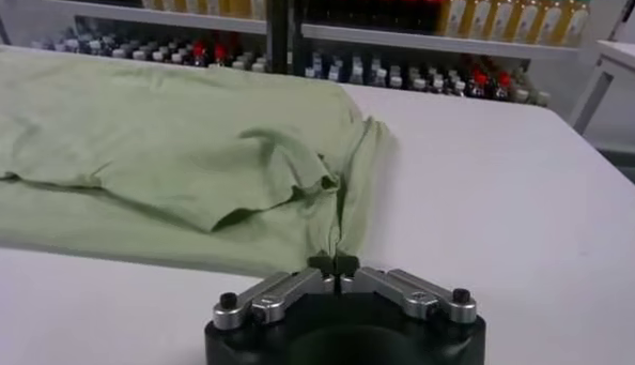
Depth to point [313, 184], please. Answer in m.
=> 0.272 metres
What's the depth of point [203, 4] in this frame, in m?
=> 1.136 metres
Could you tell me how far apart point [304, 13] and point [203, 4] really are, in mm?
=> 330 millimetres
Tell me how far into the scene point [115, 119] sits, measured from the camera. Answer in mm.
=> 363 millimetres
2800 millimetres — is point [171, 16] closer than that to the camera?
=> yes
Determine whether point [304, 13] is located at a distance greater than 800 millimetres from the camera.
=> yes
